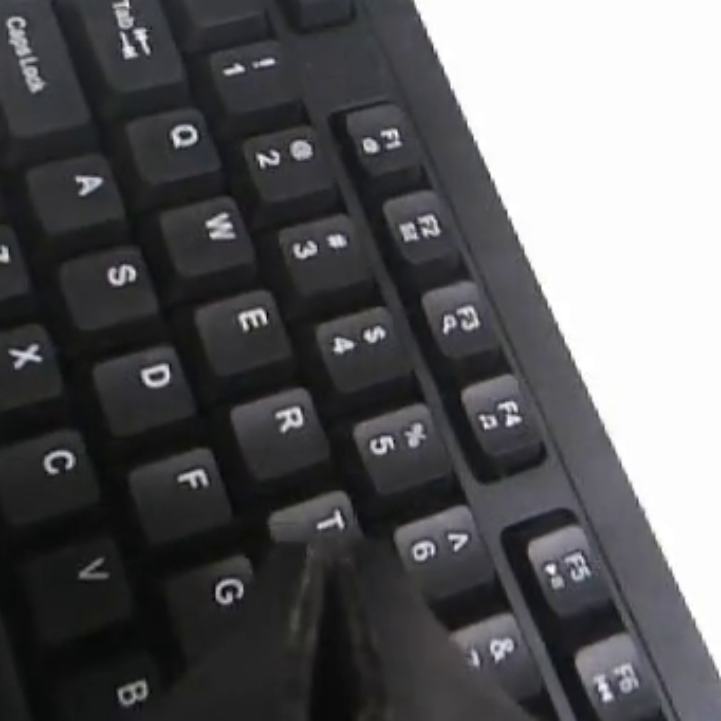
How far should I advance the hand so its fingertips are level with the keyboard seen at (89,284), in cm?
Approximately 6.7 cm
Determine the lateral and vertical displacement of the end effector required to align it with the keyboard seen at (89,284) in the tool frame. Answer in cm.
Left: 3.8 cm, up: 2.8 cm
